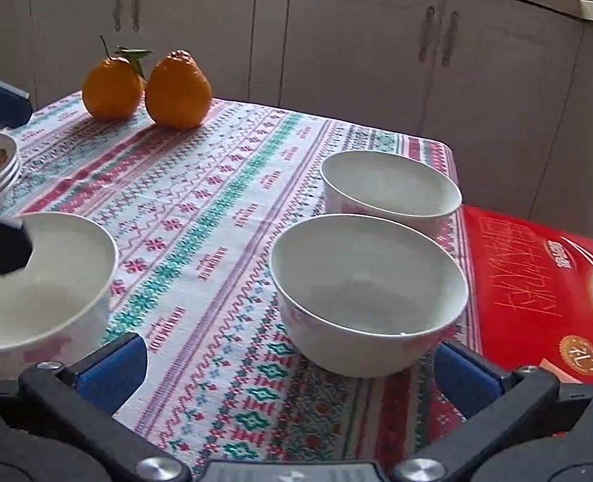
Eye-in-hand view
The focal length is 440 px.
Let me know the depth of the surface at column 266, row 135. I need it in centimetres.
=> around 52.2 cm
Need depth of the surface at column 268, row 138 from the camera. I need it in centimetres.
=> around 51.3 cm
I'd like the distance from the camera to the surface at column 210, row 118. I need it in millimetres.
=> around 545 mm
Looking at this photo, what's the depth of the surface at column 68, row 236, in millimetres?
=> around 240 mm
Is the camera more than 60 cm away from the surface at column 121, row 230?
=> no
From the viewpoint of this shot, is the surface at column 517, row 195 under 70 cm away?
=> no
